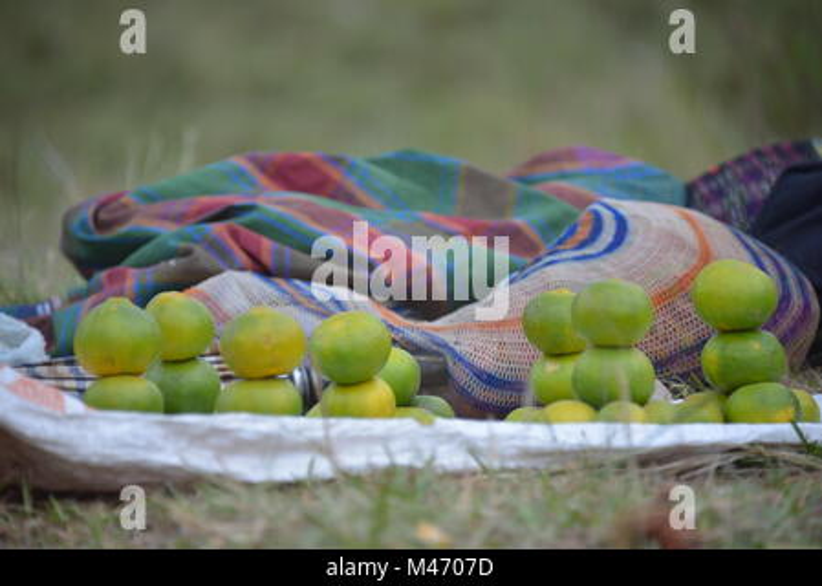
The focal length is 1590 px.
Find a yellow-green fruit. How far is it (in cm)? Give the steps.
Location: (118, 339)
Opposite edges: (74, 347), (158, 332)
Size in pixels = sqrt((158 - 74)^2 + (347 - 332)^2) = 85 px
Physical size ≈ 6.6 cm
Depth = focal length * physical size / size in pixels = 1590 * 6.6 / 85 = 123.5 cm
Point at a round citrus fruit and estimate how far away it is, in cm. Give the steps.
Location: (260, 398)
Opposite edges: (218, 398), (301, 398)
Size in pixels = 301 - 218 = 83 px
Physical size ≈ 6.6 cm
Depth = focal length * physical size / size in pixels = 1590 * 6.6 / 83 = 126.4 cm
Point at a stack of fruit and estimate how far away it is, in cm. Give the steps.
Location: (746, 347)
Opposite edges: (718, 260), (771, 422)
Size in pixels = sqrt((771 - 718)^2 + (422 - 260)^2) = 170 px
Physical size ≈ 13.8 cm
Depth = focal length * physical size / size in pixels = 1590 * 13.8 / 170 = 129.1 cm
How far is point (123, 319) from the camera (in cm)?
122.6
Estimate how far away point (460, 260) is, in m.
1.83
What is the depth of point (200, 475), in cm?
122.6
